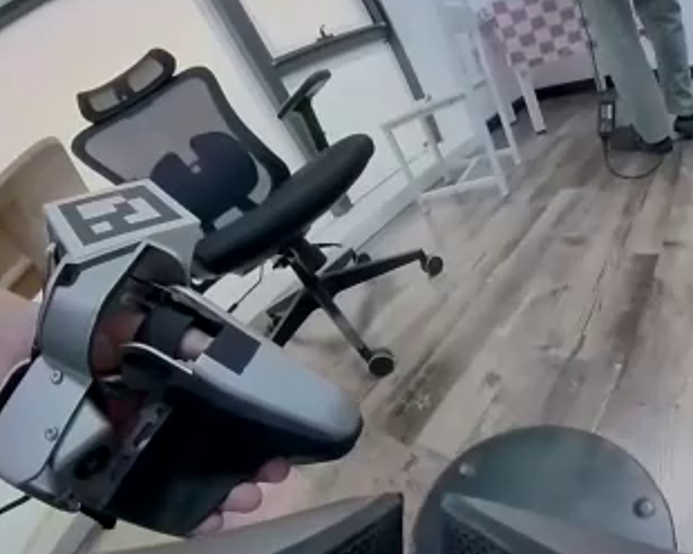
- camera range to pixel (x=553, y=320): 61.6 centimetres
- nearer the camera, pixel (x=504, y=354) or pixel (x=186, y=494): pixel (x=186, y=494)
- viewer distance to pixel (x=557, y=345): 56.1 centimetres
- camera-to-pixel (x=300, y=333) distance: 119.6 centimetres
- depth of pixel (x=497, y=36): 150.7 centimetres
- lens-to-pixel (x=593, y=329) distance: 53.8 centimetres
